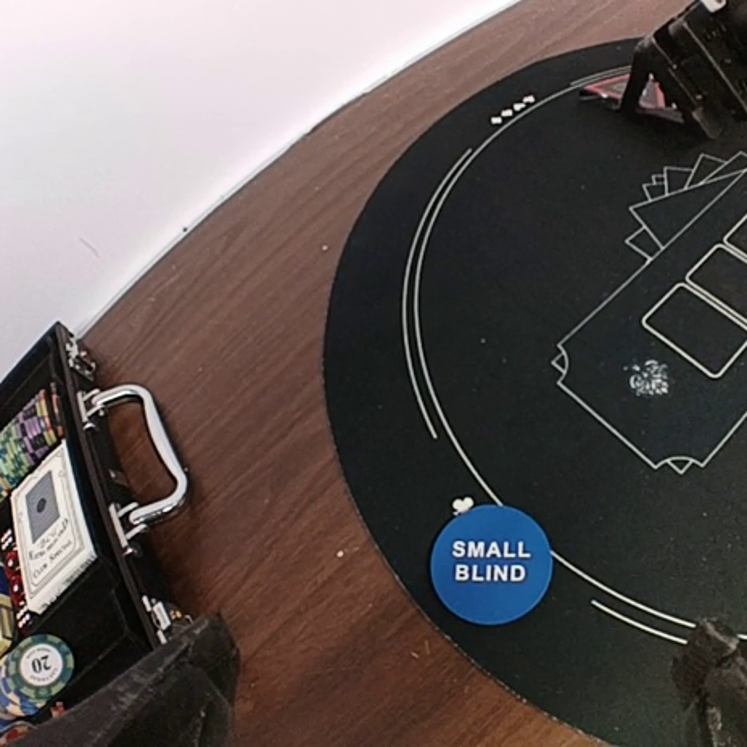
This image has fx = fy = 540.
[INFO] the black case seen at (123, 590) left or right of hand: Left
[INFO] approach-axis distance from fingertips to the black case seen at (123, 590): 8 cm
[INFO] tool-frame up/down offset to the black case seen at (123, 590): 9 cm down
